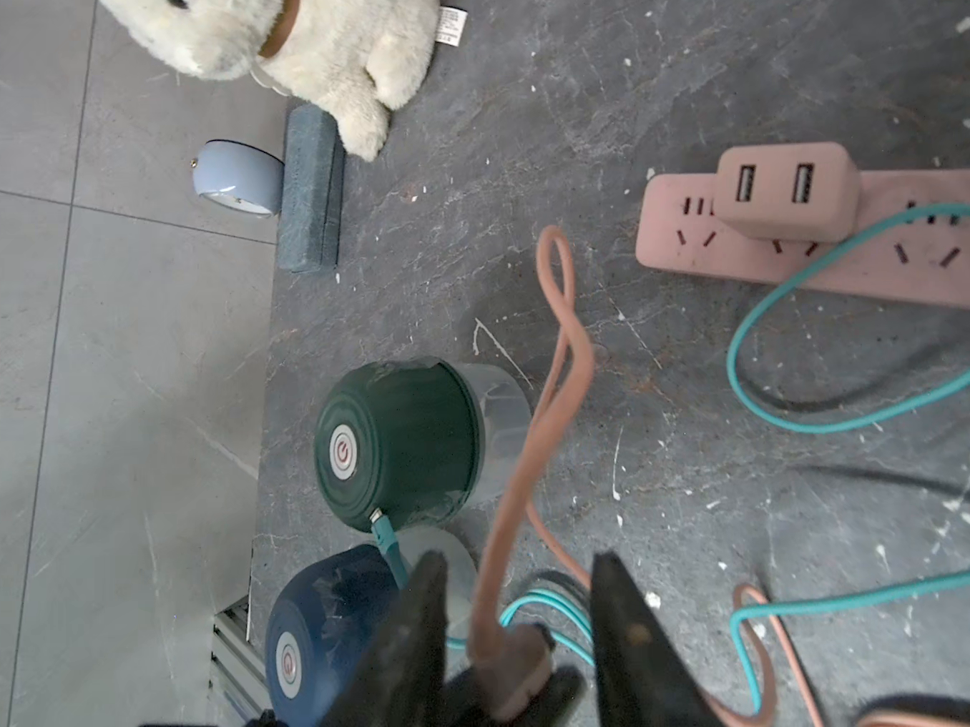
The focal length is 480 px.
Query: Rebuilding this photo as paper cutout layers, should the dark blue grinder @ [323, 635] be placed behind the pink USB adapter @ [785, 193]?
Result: yes
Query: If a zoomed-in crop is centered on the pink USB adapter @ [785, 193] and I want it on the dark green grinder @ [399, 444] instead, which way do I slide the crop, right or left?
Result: left
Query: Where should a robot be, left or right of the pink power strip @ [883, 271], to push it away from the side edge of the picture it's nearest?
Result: right
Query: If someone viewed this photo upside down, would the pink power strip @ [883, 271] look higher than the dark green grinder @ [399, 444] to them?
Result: no
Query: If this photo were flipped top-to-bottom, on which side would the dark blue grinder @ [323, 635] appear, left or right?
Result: left
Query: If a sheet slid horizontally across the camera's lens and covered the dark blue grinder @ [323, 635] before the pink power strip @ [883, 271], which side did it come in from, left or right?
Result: left
